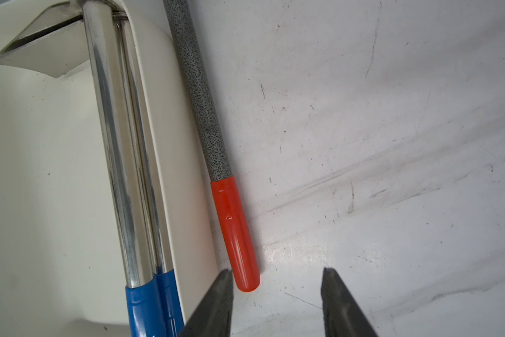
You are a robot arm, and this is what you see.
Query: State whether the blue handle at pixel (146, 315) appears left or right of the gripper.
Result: left
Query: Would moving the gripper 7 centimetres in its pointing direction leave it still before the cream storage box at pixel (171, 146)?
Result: Yes
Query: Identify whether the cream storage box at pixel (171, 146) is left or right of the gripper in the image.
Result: left
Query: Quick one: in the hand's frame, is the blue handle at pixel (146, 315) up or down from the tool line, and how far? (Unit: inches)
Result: down by 4.9
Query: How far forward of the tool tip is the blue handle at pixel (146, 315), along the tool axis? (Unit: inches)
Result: 2.3
